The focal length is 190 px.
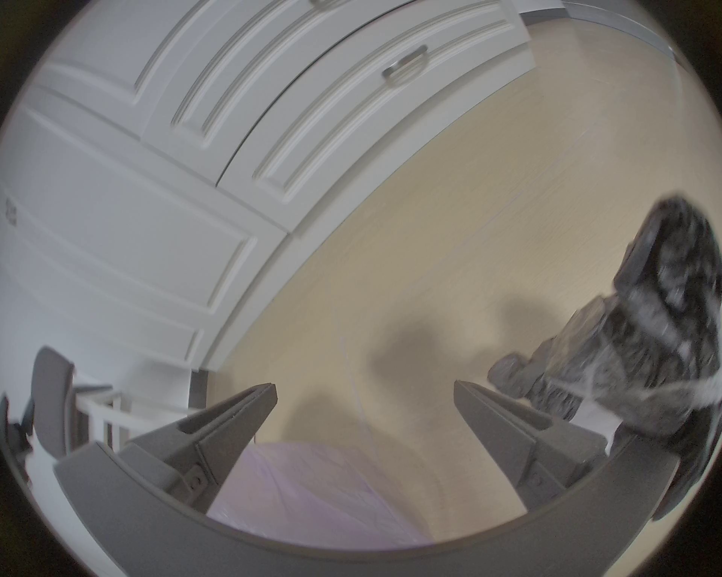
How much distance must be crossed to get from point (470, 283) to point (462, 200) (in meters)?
0.132

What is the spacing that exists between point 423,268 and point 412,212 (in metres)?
0.112

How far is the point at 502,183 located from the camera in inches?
8.45

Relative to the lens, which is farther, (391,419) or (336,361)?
(336,361)

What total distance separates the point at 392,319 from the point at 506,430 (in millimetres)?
213

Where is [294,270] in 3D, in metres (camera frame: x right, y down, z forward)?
(-0.175, -0.048, 0.492)

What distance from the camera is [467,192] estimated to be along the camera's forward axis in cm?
24.9

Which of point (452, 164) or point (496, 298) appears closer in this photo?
point (496, 298)

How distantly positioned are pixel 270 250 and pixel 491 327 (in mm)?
440

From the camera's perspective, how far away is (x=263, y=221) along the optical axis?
0.367 metres

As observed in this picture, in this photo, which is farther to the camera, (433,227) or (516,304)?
(433,227)

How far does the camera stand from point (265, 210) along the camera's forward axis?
1.155 ft

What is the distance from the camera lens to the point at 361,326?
0.291 metres

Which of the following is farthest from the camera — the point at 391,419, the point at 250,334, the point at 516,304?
the point at 250,334

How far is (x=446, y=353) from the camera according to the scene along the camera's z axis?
0.652 feet

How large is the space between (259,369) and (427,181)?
1.885 feet

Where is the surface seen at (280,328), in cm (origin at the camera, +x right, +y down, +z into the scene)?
(-19.5, 9.5, 44.8)

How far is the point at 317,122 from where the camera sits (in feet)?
0.865

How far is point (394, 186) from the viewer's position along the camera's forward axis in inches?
14.30

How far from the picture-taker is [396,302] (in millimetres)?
267

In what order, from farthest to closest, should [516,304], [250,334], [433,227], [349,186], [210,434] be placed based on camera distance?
[250,334], [349,186], [433,227], [516,304], [210,434]

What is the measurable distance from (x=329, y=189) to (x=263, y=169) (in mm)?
135

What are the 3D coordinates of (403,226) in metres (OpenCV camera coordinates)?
(0.070, -0.103, 0.308)
